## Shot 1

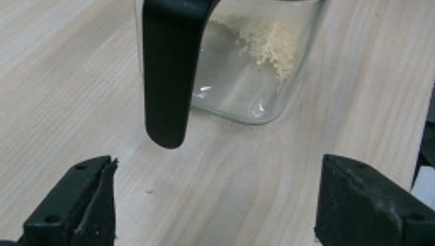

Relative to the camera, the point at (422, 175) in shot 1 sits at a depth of 26 centimeters.
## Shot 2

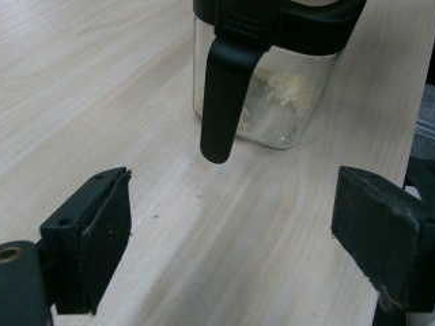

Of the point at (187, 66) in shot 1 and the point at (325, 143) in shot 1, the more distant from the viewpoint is the point at (325, 143) in shot 1.
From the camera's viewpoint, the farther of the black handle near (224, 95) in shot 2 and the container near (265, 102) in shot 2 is the container.
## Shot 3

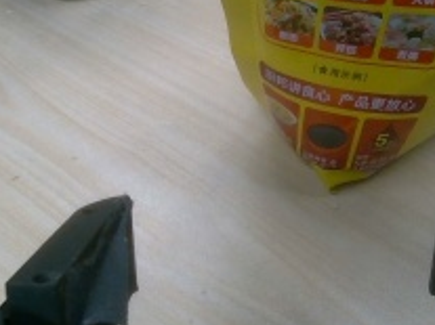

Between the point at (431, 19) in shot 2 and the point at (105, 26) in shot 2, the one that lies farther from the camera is the point at (431, 19) in shot 2.
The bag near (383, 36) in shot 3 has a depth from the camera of 11 centimeters.
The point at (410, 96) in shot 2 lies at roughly 22 centimeters from the camera.
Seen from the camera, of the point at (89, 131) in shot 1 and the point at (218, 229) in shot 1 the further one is the point at (89, 131) in shot 1.
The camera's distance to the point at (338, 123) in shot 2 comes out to 20 centimeters.
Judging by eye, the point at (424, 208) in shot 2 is 7 centimeters from the camera.
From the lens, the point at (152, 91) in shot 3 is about 21 centimeters away.
